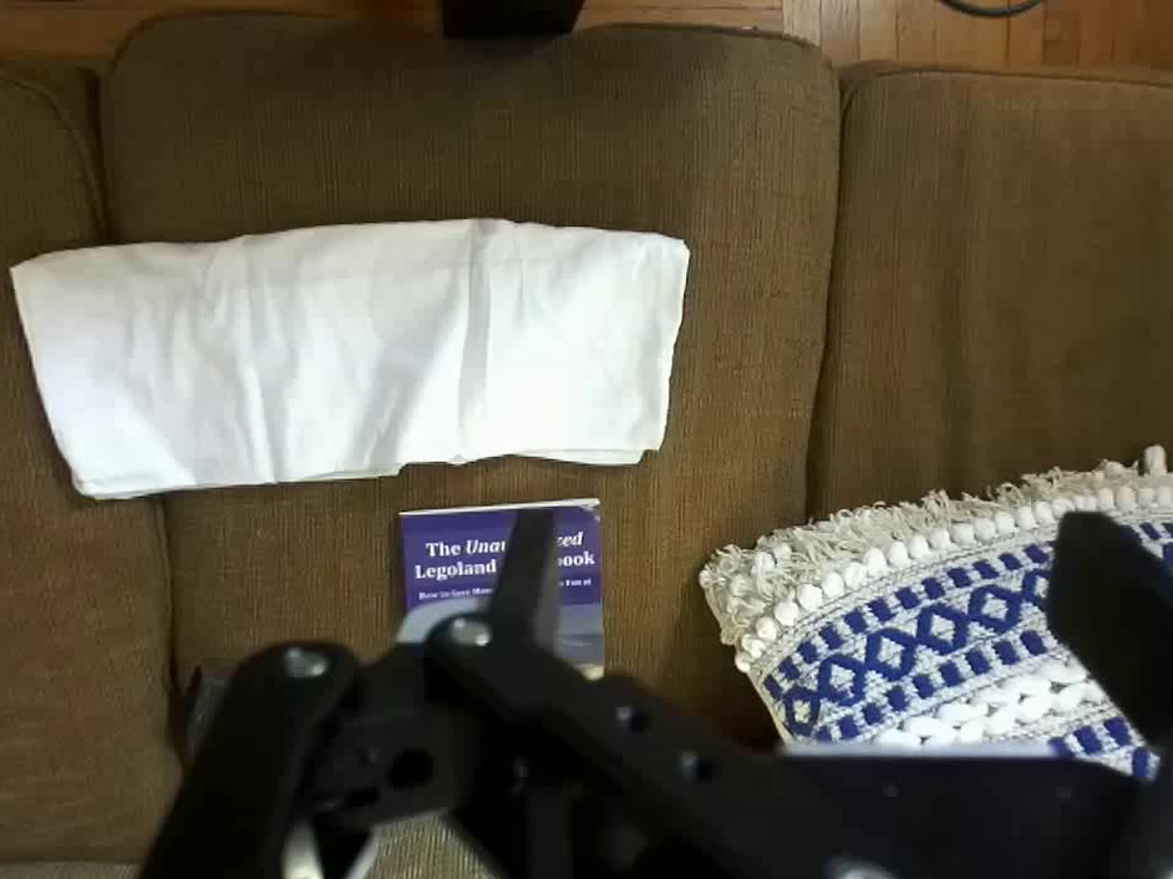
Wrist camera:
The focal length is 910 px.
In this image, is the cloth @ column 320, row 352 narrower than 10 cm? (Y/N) N
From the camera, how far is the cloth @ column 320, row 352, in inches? Approximately 26.2 in.
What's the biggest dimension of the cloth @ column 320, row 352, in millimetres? Roughly 458 mm.
